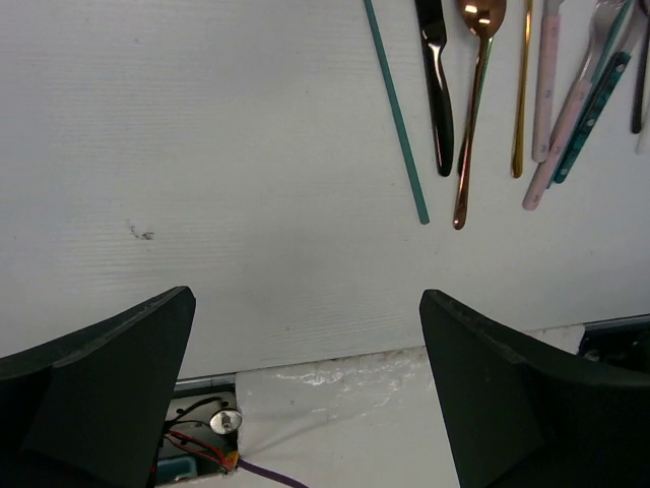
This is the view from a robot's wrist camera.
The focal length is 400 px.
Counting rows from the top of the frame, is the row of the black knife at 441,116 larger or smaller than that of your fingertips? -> smaller
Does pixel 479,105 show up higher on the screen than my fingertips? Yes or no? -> yes
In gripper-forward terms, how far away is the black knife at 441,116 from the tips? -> ~19.6 centimeters
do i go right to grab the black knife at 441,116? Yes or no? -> yes
